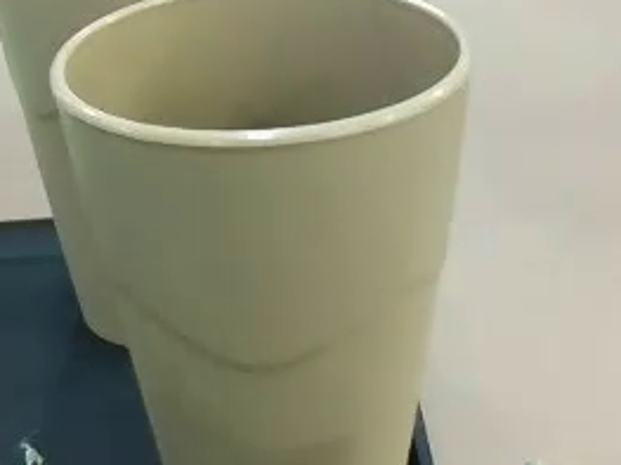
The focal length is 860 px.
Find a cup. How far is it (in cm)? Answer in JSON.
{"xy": [270, 333], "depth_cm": 16.2}
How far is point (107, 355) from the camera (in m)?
0.33
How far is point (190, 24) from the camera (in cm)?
19.8
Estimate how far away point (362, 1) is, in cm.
19.5
